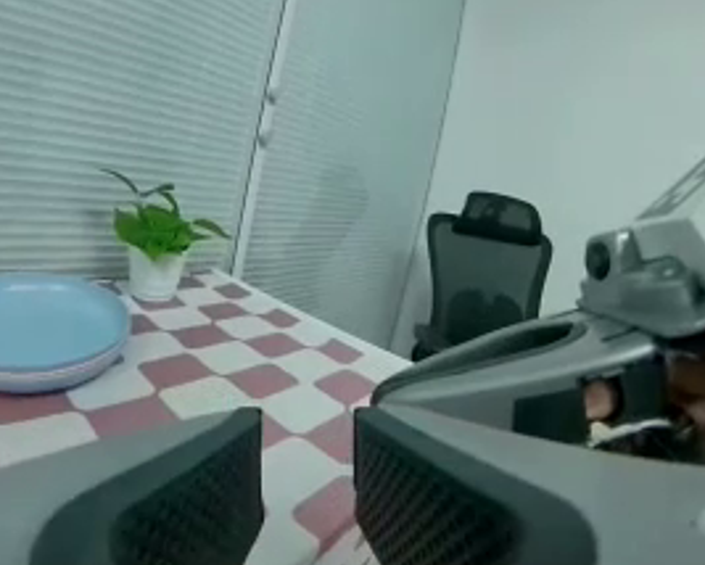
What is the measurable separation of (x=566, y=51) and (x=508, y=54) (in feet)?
0.879

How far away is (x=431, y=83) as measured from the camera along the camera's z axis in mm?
1539

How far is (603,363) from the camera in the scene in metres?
0.119

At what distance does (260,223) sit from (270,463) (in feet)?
2.349

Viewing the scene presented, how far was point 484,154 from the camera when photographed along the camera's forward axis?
1730 millimetres

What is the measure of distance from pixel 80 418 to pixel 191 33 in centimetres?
71.5

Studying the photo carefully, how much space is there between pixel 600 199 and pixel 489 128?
580 mm

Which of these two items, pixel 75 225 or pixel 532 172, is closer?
pixel 75 225

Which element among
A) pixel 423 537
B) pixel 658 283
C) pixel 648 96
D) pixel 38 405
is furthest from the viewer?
pixel 648 96

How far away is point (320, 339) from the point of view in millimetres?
684

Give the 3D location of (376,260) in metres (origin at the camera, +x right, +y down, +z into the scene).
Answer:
(0.097, -0.089, 1.604)

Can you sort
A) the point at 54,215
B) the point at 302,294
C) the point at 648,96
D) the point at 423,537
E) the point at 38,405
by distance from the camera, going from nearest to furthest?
the point at 423,537, the point at 38,405, the point at 54,215, the point at 302,294, the point at 648,96

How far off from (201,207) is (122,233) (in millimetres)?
262

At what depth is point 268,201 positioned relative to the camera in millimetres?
989

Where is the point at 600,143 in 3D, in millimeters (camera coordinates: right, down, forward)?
(1091, -563, 1536)

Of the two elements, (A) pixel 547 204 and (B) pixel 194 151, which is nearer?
(B) pixel 194 151

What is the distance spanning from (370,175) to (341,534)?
47.45 inches

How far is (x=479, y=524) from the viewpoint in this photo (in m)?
0.074

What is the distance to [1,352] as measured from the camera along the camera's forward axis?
371 millimetres

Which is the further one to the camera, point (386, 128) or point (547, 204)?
point (547, 204)

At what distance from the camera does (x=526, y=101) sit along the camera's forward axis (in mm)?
1628

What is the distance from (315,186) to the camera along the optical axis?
1129 millimetres

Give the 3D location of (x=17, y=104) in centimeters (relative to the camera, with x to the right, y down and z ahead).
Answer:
(-52.5, -26.6, 45.5)
